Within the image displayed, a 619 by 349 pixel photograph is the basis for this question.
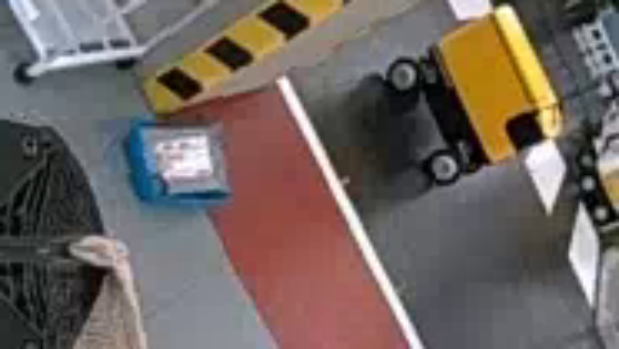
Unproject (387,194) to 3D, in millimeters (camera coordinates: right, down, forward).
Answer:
(373, 99, 3411)

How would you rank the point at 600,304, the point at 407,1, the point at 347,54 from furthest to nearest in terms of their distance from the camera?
the point at 600,304, the point at 347,54, the point at 407,1

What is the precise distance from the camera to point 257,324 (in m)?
2.13

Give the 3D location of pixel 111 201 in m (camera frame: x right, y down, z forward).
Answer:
(-0.498, 0.071, 1.852)

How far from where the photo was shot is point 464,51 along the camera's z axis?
12.438 ft

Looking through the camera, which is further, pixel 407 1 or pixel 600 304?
pixel 600 304

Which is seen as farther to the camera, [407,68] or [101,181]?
[407,68]

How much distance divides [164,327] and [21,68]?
0.71 m

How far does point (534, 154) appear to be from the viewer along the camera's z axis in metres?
6.80

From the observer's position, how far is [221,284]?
6.807ft

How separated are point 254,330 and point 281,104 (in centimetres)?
106.7

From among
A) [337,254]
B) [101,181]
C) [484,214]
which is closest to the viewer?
[101,181]

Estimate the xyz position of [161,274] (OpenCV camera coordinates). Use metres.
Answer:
(-0.384, 0.263, 1.884)

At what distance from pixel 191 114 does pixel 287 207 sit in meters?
0.49

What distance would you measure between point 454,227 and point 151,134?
2422 mm

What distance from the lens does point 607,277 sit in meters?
7.12

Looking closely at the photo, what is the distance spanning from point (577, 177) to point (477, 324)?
507.7cm

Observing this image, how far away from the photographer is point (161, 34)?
205.1 cm

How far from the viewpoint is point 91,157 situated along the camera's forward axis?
73.26 inches

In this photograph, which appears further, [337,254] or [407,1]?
[337,254]

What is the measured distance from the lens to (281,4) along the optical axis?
1.92m

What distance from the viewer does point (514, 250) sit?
485.2 centimetres

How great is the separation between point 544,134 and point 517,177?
7.116 ft
